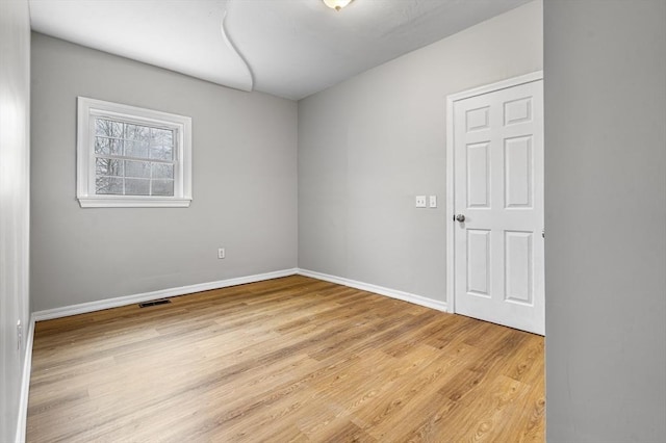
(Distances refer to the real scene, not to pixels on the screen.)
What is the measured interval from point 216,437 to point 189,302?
90.0 inches

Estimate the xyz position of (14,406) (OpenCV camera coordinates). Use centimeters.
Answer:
(-122, 70, 119)

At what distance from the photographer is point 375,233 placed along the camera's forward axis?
3.72 m

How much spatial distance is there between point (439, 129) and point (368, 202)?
1160mm

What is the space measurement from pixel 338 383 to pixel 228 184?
9.98 ft

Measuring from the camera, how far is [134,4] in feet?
8.05

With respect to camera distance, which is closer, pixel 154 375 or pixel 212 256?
pixel 154 375

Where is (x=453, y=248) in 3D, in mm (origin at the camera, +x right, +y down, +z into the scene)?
(1158, 256, 2994)

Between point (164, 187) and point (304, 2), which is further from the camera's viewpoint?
point (164, 187)

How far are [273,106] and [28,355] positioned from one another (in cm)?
373

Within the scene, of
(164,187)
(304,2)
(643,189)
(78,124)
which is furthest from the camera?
(164,187)

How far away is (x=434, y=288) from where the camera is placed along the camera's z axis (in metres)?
3.13

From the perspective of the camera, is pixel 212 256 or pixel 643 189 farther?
pixel 212 256

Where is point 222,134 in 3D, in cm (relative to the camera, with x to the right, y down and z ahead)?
(-143, -112, 401)

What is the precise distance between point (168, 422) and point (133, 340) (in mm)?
1210

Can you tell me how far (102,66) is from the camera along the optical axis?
3.14 metres

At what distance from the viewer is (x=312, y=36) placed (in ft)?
9.83

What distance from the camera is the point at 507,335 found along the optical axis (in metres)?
2.48

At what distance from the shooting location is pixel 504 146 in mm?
2668

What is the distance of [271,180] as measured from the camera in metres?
4.52

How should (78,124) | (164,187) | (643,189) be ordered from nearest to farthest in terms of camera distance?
(643,189)
(78,124)
(164,187)

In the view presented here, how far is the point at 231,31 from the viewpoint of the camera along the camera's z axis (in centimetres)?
290

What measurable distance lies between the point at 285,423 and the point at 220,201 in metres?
3.08
